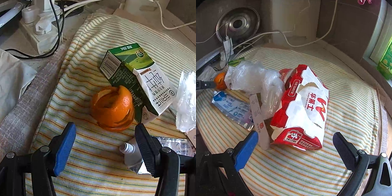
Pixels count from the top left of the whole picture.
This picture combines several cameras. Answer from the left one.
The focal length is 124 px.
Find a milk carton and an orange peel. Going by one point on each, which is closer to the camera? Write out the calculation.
Milk carton: at (136, 81), depth ≈ 15.5 cm
Orange peel: at (113, 108), depth ≈ 13.1 cm
Compare the depths: 13.1 < 15.5
Closer: orange peel
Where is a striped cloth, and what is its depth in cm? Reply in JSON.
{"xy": [104, 187], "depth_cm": 12.2}
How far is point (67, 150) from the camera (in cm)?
8.8
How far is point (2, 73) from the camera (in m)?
0.171
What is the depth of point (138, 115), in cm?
16.8
